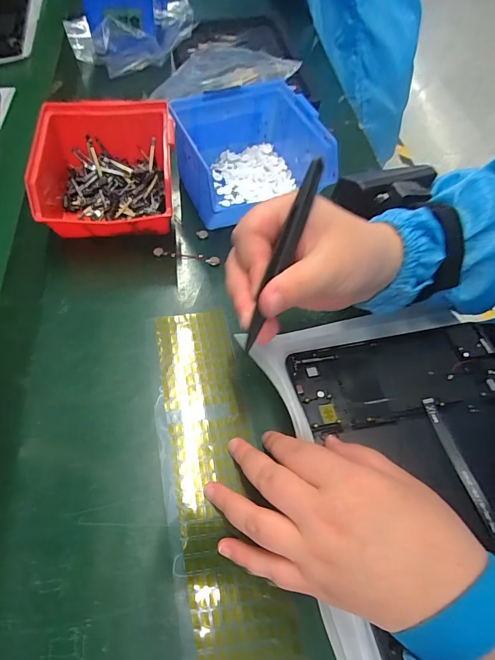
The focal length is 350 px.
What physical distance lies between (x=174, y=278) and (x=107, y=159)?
155mm

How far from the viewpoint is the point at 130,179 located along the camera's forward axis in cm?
37.7

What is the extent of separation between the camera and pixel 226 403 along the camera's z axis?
25.7 cm

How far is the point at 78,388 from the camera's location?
24.5 centimetres

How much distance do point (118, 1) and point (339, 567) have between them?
2.214 feet

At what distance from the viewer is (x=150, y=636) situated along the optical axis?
157 mm

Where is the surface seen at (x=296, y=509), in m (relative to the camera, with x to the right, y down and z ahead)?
(0.025, 0.099, 0.174)

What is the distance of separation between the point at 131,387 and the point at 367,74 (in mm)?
730

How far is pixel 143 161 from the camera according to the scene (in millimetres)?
399

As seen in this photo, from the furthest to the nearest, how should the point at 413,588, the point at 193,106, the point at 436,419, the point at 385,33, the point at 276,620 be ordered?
1. the point at 385,33
2. the point at 193,106
3. the point at 436,419
4. the point at 276,620
5. the point at 413,588

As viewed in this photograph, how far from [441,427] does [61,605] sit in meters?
0.275

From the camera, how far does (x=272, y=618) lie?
0.568ft

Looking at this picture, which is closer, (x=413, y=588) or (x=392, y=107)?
(x=413, y=588)

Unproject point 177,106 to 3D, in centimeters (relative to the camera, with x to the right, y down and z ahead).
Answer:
(-7.3, -20.2, 37.8)

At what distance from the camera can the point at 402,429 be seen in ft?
0.834

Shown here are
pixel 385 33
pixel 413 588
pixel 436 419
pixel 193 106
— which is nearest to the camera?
pixel 413 588

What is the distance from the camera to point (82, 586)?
165mm

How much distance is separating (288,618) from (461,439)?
0.550 ft

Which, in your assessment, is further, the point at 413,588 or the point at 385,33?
the point at 385,33

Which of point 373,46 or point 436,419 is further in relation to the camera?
point 373,46

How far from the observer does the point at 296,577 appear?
0.170 m

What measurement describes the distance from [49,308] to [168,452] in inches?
6.76

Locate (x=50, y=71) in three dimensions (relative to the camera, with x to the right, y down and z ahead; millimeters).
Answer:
(-293, -355, 551)
